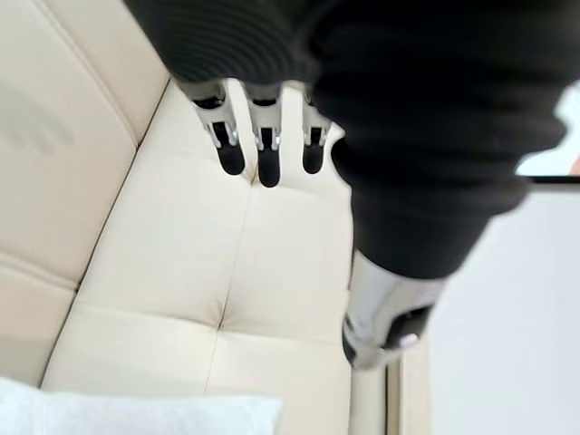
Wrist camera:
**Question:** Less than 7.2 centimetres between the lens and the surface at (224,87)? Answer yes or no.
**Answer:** No

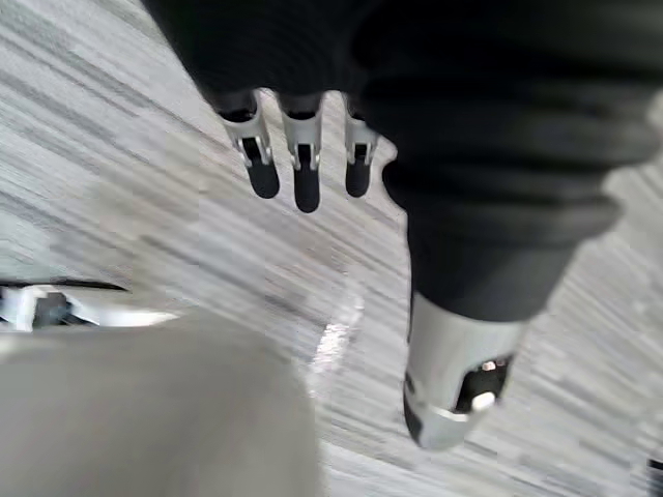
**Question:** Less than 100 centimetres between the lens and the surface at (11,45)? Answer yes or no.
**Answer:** Yes

